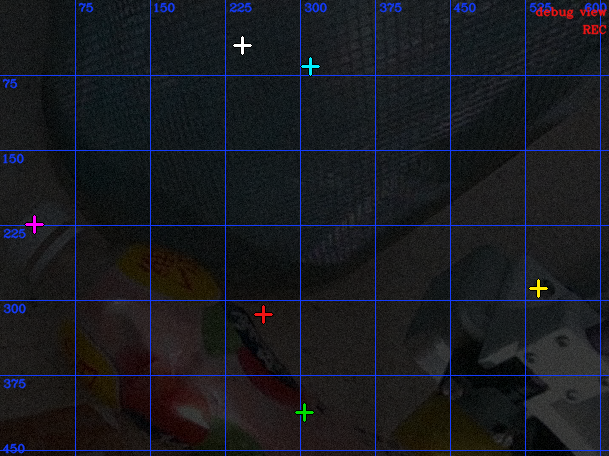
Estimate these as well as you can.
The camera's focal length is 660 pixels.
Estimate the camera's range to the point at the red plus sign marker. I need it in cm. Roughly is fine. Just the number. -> 34
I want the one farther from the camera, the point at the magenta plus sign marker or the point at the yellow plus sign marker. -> point at the magenta plus sign marker
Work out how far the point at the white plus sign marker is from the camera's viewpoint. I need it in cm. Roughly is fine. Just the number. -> 19
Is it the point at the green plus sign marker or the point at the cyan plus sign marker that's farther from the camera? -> point at the green plus sign marker
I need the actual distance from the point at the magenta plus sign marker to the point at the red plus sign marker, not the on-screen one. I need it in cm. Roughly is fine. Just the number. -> 13
